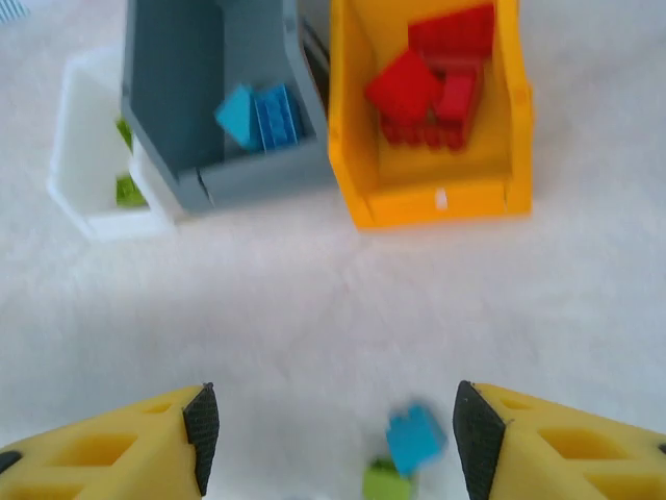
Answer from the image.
> Can you tell me whether the grey-blue bin seen at 177,94 or the orange bin seen at 427,198 is closer to the camera?
1. the grey-blue bin
2. the orange bin
2
> How far away from the viewer does the spot at 549,251 sit?
1. 27.8 cm
2. 50.7 cm
1
> Give me the range from the camera to the spot at 571,94.
1. 29.0 cm
2. 13.6 cm
1
